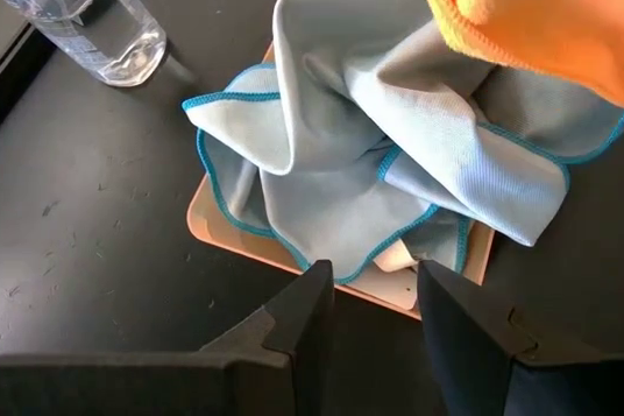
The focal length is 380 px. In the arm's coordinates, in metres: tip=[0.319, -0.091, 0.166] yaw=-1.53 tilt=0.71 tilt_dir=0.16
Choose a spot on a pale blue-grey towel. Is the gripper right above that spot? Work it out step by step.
Pale blue-grey towel: at (362, 148)
Going straight down, the gripper lands at: (380, 320)
Gap right in the picture ≈ -0.006 m
Gap up in the picture ≈ 0.078 m
Picture right, in the arm's axes = (cos(yaw), sin(yaw)) = (cos(-1.53), sin(-1.53)) = (0.041, -0.999)
Picture up, in the arm's axes = (-sin(yaw), cos(yaw)) = (0.999, 0.041)
Move = gap right * picture right + gap up * picture up = -0.006 * (0.041, -0.999) + 0.078 * (0.999, 0.041) = (0.078, 0.009) m
Goal = tip + move = (0.319, -0.091) + (0.078, 0.009) = (0.397, -0.082) m
Length of the move = sqrt(0.078^2 + 0.009^2) = 0.079 m
Lined up (within 0.02 m)? 0.079 >= 0.02, so no
